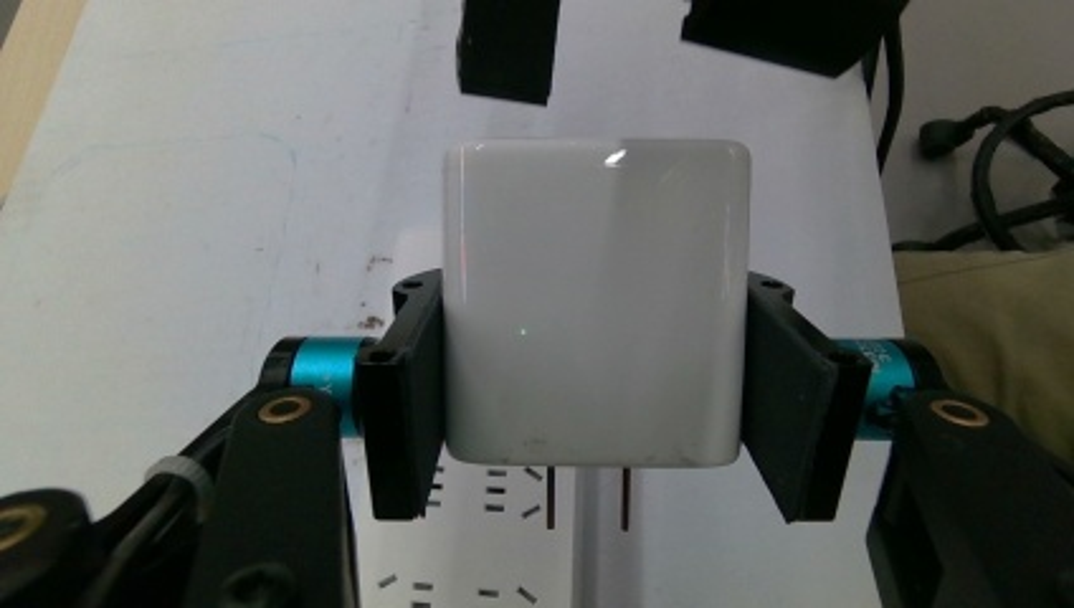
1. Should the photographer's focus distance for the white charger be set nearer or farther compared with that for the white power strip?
nearer
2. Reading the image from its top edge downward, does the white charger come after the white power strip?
no
